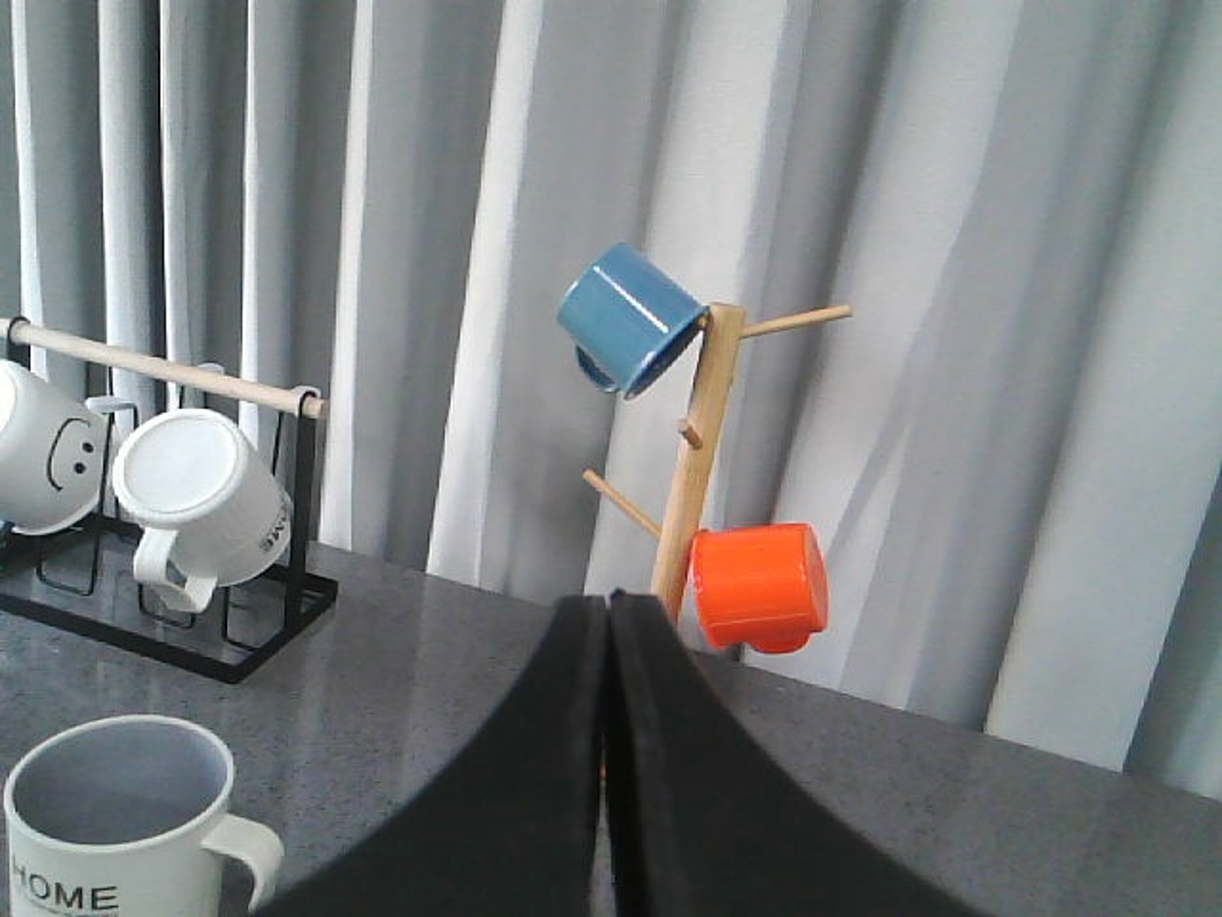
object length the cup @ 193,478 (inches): 4
